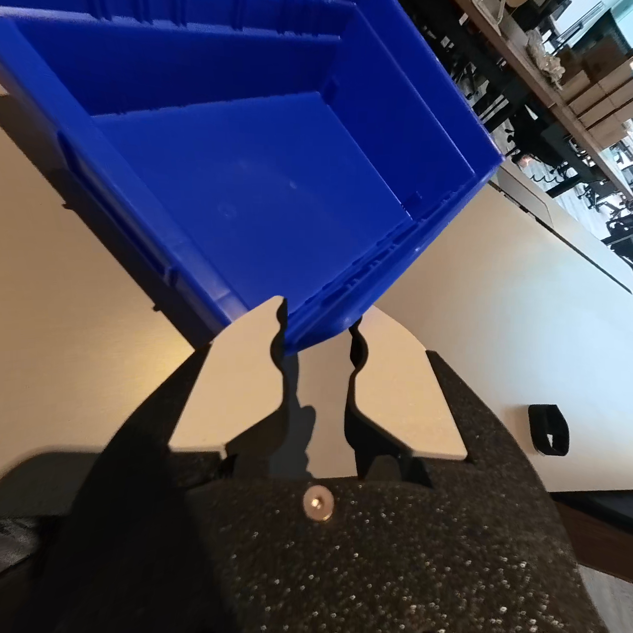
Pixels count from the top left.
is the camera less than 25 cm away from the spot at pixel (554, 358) no
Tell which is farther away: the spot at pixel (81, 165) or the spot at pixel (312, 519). the spot at pixel (81, 165)
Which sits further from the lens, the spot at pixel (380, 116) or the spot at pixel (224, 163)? the spot at pixel (380, 116)
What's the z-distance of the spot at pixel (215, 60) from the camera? 20.5 cm
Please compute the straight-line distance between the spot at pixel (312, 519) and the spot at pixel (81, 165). 16.7 cm
